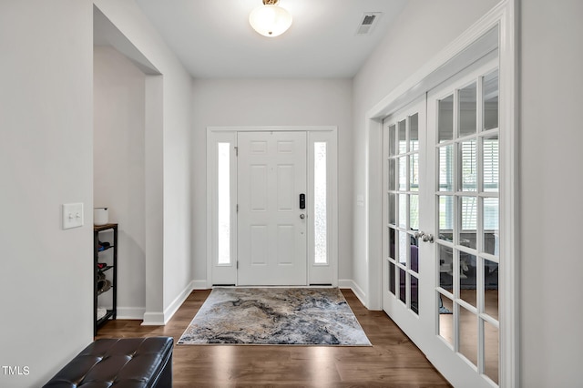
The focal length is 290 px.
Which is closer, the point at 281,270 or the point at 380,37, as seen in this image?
the point at 380,37

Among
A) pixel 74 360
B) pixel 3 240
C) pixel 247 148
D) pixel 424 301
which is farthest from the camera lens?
pixel 247 148

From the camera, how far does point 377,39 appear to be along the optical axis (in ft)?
9.15

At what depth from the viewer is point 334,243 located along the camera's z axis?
3789 mm

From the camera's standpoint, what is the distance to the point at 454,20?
1636 millimetres

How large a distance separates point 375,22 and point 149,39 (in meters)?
1.92

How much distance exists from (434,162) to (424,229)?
506 mm

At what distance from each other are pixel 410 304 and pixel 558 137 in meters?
1.83

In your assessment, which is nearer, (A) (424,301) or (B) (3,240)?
(B) (3,240)

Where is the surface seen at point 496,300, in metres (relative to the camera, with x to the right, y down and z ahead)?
(1.04, 0.54, 1.49)

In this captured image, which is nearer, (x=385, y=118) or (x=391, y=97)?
(x=391, y=97)

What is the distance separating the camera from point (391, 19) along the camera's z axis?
8.05 feet

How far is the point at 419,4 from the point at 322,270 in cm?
296

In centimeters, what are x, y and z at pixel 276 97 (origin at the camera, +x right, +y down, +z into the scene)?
(-19, -124, 376)

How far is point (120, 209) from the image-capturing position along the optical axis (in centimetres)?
289

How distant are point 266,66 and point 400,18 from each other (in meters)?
1.53

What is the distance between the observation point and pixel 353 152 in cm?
373

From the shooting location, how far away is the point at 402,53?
2346mm

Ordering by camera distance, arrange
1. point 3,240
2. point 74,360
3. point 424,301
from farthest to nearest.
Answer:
1. point 424,301
2. point 74,360
3. point 3,240

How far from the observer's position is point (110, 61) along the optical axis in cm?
288

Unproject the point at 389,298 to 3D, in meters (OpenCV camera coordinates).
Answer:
(0.98, 1.04, 2.91)

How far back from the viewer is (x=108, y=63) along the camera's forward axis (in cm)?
288

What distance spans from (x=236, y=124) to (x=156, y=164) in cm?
131
